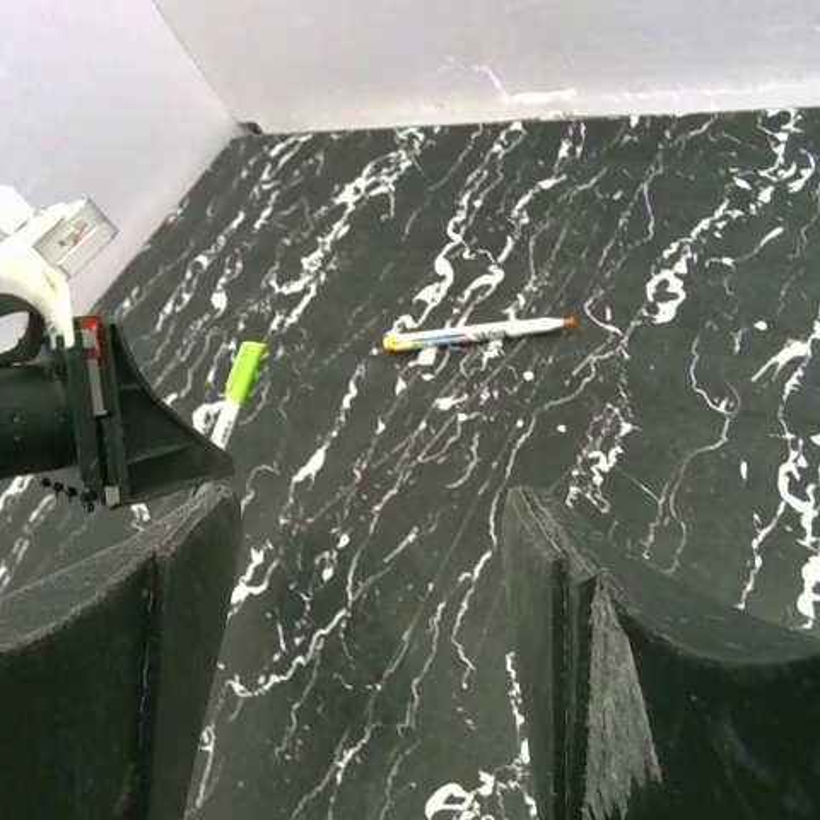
Input: For the green cap seen at column 246, row 363 to be kept by the crop, which half of the frame should be trimmed off, left or right?
Options: left | right
Output: right
Input: Measured horizontally, which side edge of the photo is a shorter distance from the green cap seen at column 246, row 363: right or left?
Options: left | right
Output: left
Input: Measuring the pen seen at column 467, row 333's sideways offset from the gripper along the camera's right-to-left axis, is it positive or negative?
Options: positive | negative
Output: negative
